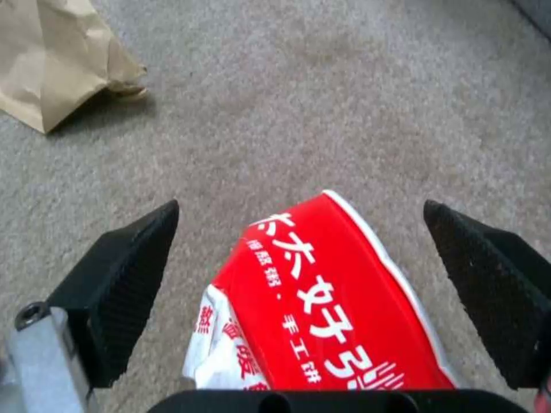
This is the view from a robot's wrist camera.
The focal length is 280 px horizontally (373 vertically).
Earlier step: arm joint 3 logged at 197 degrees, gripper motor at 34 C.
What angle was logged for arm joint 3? 197 degrees
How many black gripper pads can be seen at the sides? Two
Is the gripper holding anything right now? No, its jaws are open and it isn't gripping anything.
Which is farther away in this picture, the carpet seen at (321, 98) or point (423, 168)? carpet seen at (321, 98)
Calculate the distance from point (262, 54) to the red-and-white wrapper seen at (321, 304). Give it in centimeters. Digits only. 19
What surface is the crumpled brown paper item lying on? The carpet
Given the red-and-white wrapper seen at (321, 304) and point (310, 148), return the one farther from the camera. point (310, 148)
